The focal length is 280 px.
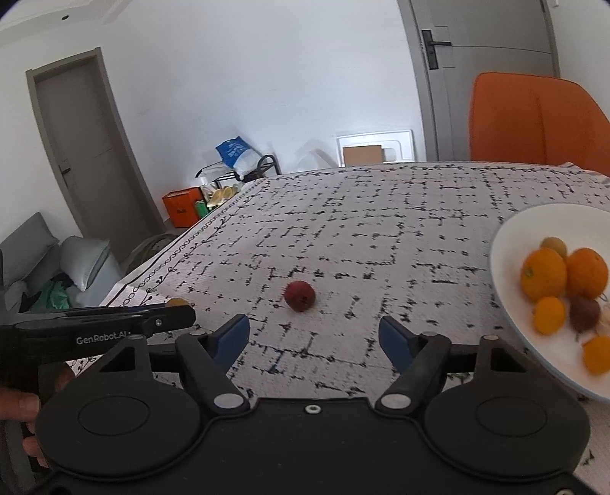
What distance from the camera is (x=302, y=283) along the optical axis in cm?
22.7

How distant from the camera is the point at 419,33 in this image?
1116 mm

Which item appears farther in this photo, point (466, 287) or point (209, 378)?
point (466, 287)

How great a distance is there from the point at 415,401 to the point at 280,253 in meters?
0.254

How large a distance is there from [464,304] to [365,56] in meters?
1.625

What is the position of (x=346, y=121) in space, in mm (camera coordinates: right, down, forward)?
(204, -800, 1616)

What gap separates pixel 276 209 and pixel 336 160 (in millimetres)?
1496

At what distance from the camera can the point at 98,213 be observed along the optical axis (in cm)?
198.5

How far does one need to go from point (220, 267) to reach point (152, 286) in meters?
0.101

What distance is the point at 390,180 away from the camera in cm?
40.7

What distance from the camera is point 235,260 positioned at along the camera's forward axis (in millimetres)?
310

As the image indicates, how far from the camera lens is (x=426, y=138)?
1.473 metres

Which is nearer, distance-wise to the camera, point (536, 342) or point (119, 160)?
point (536, 342)

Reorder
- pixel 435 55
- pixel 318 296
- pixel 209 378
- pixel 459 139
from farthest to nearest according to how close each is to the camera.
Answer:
pixel 459 139 → pixel 435 55 → pixel 318 296 → pixel 209 378

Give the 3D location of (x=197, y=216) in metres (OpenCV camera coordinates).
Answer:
(-1.021, -0.307, 2.355)

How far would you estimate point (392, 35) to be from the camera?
118.5cm

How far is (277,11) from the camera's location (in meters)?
1.292

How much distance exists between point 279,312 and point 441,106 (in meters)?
1.575

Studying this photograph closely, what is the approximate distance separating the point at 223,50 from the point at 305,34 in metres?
0.628

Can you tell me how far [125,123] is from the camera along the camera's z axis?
6.999ft

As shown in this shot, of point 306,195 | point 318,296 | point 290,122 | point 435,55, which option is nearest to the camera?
point 318,296

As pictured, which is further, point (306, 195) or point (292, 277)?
point (306, 195)

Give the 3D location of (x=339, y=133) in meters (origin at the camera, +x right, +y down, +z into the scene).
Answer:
(0.165, -0.739, 1.680)
